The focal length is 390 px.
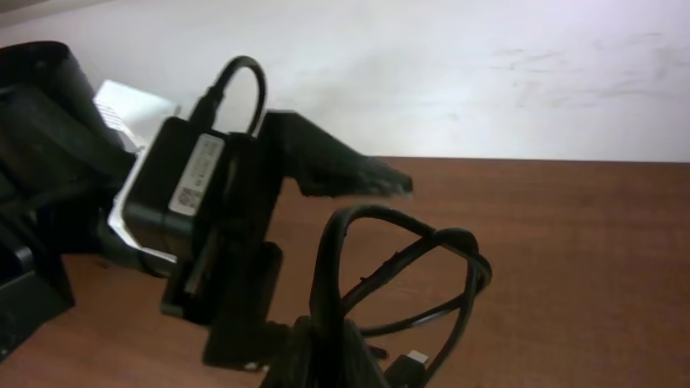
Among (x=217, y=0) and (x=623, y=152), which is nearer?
(x=217, y=0)

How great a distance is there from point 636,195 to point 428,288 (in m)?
0.31

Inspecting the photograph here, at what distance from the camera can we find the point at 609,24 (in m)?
0.41

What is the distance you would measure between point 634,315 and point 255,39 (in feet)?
1.96

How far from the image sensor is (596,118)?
1.702 feet

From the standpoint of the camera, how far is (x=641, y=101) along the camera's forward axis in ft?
1.58

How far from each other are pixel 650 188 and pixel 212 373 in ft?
2.21

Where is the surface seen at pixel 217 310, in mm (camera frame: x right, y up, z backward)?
(-61, -56, -183)

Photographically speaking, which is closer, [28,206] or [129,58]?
[28,206]

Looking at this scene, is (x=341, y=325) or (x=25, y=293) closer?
(x=341, y=325)

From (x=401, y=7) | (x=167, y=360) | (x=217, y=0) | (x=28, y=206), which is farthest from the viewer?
(x=167, y=360)

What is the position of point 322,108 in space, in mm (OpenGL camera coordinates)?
(-38, 141, -642)

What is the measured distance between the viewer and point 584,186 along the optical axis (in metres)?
0.56

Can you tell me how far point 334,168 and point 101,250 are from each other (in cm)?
13.3

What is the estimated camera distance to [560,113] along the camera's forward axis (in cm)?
52.6

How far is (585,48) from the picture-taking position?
1.440 feet

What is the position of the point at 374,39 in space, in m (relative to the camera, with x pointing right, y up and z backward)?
(0.038, 0.199, -0.499)

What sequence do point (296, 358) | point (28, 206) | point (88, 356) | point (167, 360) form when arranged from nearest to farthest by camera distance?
point (296, 358) < point (28, 206) < point (167, 360) < point (88, 356)

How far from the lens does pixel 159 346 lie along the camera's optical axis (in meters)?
0.62

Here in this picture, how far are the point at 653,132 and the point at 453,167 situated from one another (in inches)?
10.28

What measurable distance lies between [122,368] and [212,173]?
0.64 metres

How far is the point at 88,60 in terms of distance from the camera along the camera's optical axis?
687 mm

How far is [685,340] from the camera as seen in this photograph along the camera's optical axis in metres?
0.43
